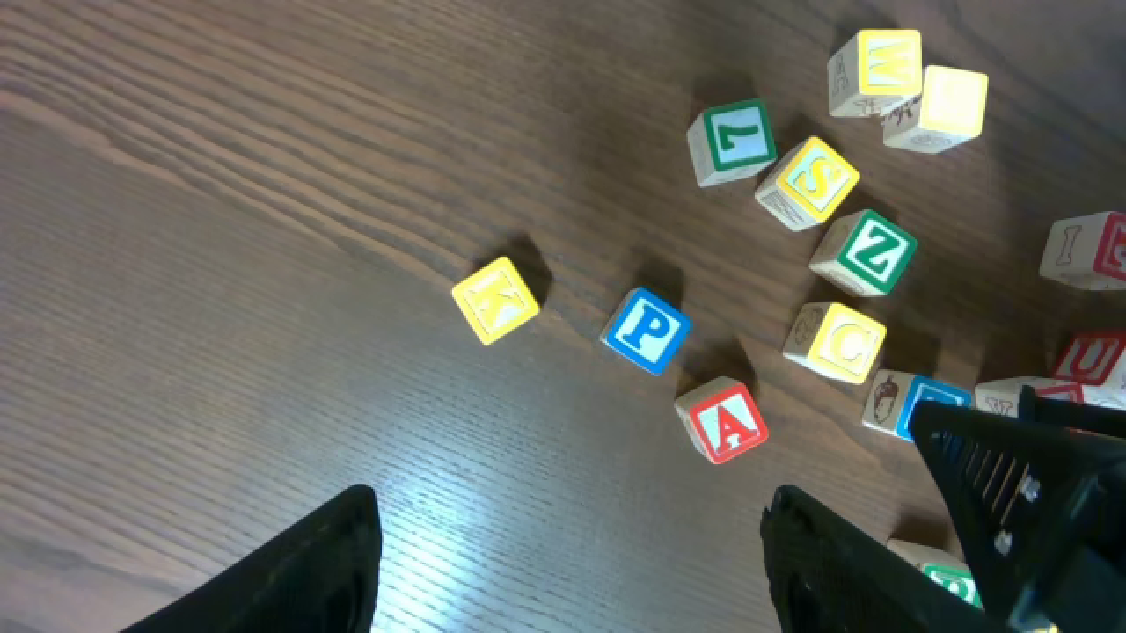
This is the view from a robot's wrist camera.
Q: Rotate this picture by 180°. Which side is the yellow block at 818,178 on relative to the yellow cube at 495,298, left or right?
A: Left.
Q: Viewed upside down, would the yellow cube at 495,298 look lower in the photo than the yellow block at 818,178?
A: No.
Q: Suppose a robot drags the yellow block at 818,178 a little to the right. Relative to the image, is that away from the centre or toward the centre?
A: Away from the centre.
